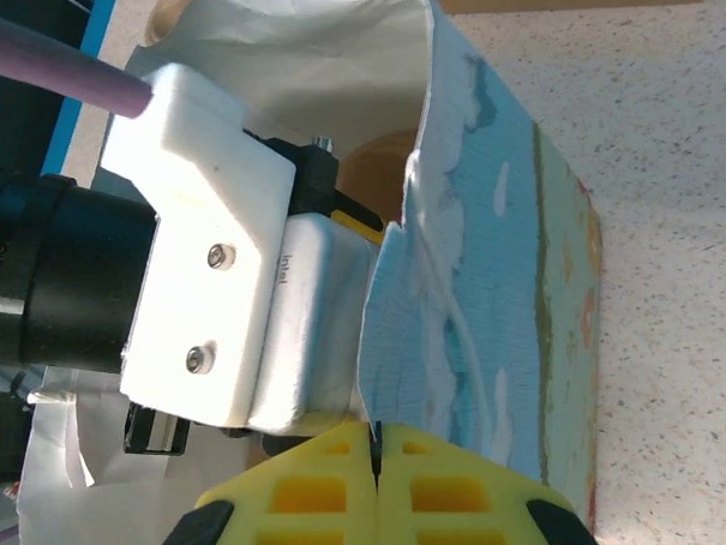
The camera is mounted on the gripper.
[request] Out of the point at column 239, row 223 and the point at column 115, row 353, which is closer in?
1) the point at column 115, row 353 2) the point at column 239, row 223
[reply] 2
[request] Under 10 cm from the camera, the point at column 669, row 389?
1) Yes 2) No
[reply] 2
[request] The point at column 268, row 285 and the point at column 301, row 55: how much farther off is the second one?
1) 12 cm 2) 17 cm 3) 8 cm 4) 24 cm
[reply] 3
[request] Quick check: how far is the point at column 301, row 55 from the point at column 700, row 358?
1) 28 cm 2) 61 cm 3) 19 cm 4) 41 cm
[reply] 1
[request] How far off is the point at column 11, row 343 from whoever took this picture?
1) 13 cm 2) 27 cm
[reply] 1
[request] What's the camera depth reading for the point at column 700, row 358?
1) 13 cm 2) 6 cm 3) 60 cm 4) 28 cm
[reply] 4
